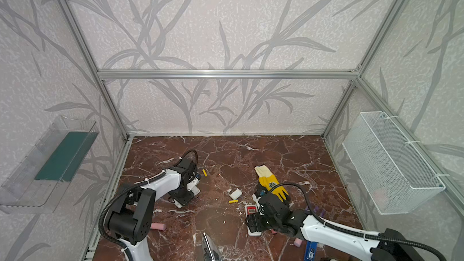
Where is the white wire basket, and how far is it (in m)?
(384, 174), 0.818 m
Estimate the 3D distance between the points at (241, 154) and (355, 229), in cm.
70.9
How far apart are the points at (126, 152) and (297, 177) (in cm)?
94.4
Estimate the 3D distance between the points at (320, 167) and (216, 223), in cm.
62.6
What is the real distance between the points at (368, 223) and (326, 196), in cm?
20.7
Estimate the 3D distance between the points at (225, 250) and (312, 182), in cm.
54.4
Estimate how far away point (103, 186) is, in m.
1.063
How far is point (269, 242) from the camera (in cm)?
86.0
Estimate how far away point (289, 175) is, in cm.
107.0
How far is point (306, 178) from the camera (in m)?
1.064
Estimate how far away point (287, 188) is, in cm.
101.8
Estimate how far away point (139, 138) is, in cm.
125.3
